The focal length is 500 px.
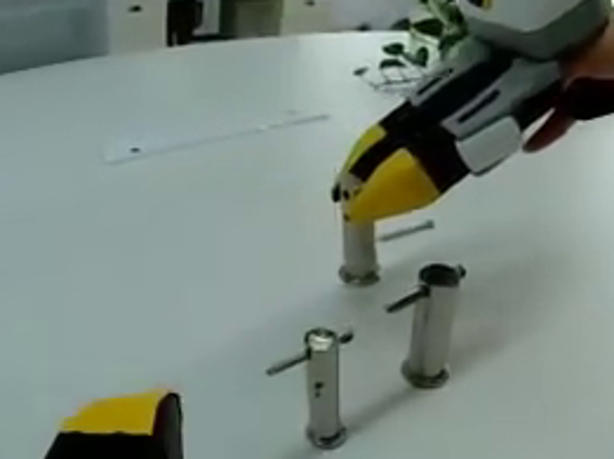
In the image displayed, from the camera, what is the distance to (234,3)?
3.67m

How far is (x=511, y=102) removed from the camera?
21.9 centimetres

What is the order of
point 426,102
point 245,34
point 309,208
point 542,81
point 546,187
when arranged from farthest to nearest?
point 245,34 → point 546,187 → point 309,208 → point 426,102 → point 542,81

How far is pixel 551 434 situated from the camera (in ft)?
0.68

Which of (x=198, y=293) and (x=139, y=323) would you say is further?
(x=198, y=293)

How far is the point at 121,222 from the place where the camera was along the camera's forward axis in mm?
386

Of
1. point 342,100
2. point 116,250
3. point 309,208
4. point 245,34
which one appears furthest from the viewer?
point 245,34

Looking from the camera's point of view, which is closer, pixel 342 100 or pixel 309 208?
pixel 309 208

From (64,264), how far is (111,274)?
4.3 cm

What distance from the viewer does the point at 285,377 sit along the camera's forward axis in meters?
0.25

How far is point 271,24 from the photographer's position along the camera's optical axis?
329.5 cm

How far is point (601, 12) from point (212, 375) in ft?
0.90

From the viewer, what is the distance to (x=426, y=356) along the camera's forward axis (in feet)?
0.78

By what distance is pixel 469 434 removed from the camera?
0.21 meters

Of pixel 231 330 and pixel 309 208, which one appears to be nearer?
pixel 231 330

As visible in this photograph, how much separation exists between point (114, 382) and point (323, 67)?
2.531 ft

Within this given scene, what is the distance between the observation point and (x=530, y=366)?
0.25 metres

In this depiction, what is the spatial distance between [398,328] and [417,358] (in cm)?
4.6

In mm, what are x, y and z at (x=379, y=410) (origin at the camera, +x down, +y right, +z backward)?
(89, 32, -232)

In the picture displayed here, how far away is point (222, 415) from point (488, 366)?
0.14 m

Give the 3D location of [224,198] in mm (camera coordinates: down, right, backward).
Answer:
(-25, -72, -428)

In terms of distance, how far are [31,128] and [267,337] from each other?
49.6 centimetres

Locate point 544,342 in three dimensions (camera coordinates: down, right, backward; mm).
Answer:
(70, 137, -266)
